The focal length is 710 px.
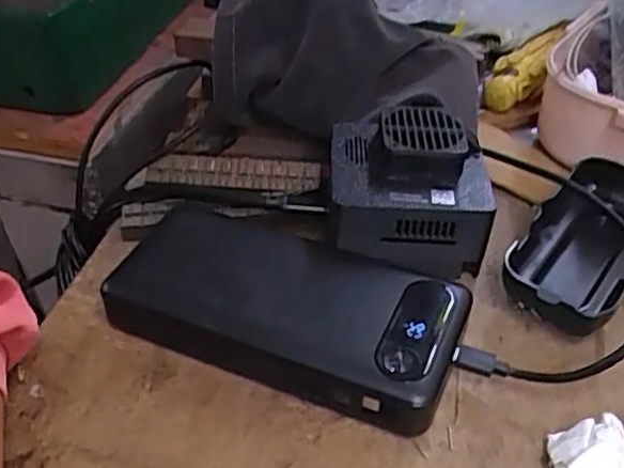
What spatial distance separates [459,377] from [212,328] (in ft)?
0.35

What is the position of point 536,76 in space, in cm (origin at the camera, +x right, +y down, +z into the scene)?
(13.9, -9.8, 44.2)

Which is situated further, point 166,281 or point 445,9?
point 445,9

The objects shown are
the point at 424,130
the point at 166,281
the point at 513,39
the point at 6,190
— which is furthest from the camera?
the point at 6,190

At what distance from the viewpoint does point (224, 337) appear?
292 millimetres

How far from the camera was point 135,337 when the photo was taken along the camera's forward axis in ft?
1.03

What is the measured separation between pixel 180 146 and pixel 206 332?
141 mm

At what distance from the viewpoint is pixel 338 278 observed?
31.2 centimetres

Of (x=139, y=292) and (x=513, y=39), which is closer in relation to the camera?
(x=139, y=292)

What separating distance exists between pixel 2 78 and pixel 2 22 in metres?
0.06

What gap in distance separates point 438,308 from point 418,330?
16 millimetres

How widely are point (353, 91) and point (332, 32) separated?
0.04 meters

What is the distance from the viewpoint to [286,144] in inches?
16.16

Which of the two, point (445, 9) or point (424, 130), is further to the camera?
point (445, 9)

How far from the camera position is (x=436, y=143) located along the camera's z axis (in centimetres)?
33.4

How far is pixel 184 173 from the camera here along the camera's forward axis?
387mm

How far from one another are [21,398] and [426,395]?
0.548ft

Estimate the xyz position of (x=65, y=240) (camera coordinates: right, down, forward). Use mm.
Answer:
(-143, 4, 406)

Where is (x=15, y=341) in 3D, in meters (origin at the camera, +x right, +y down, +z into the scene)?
(-0.116, 0.042, 0.273)

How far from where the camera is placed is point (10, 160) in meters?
0.52

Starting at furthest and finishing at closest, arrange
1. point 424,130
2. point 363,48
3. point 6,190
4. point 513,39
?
point 6,190 → point 513,39 → point 363,48 → point 424,130

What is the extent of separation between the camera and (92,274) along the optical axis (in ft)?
1.14

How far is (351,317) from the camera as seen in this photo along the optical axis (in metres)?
0.29
